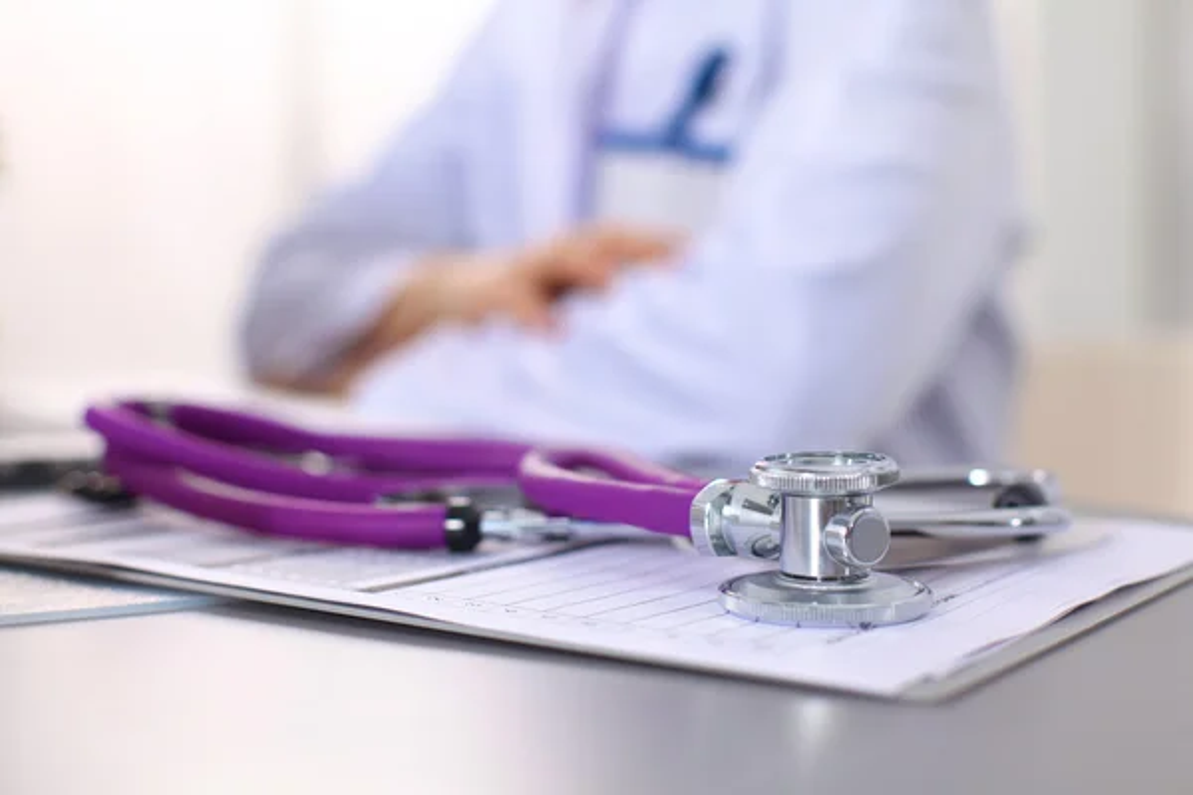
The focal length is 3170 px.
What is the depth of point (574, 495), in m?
0.770
